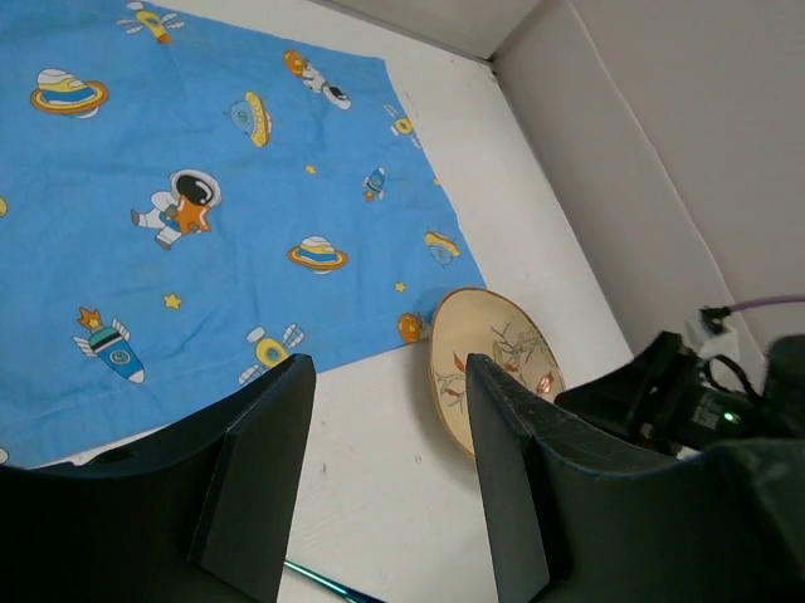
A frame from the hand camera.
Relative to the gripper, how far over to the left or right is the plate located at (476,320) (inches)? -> right by 3.1 in
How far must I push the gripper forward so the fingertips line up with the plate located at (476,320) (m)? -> about 0.232 m
